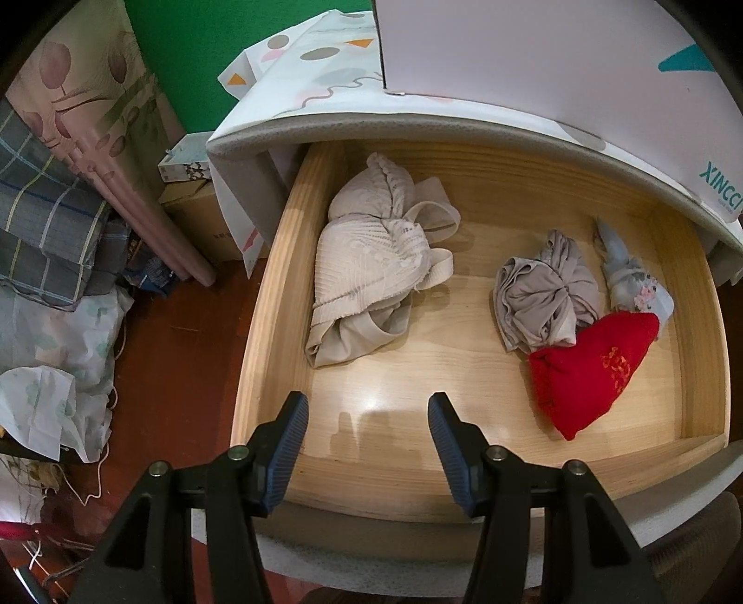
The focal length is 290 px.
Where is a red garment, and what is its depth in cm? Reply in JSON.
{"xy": [579, 380], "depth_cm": 14.0}
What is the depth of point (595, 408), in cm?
13.6
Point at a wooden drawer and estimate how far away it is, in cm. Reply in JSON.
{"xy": [367, 458], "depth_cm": 18.5}
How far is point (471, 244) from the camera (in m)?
0.233
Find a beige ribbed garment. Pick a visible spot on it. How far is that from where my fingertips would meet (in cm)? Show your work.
Where the fingertips would meet: at (366, 394), depth ~ 13.1 cm
Beige ribbed garment: at (375, 254), depth ~ 16.9 cm
Forward = object depth - fingertip depth = 16.9 - 13.1 = 3.8 cm
Right of the fingertips ~ 0.5 cm
Down from the fingertips ~ -7.4 cm
Total distance = sqrt(forward**2 + right**2 + down**2) = sqrt(3.8**2 + 0.5**2 + (-7.4)**2) = 8.3 cm
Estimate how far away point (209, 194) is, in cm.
42.4
